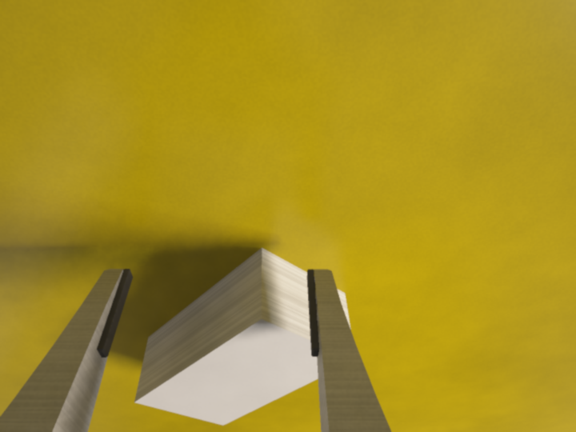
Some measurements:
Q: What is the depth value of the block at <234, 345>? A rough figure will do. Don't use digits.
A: Fourteen centimetres
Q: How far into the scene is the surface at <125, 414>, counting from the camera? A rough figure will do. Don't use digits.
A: Twenty-five centimetres
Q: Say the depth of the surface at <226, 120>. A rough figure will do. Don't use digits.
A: Eleven centimetres
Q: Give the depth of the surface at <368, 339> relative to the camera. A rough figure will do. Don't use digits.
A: Twenty centimetres
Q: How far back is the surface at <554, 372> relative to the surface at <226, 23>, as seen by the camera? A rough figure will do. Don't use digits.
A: Fourteen centimetres
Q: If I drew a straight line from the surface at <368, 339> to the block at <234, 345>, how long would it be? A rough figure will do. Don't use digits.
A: Eight centimetres
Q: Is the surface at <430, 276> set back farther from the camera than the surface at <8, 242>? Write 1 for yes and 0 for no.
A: 1
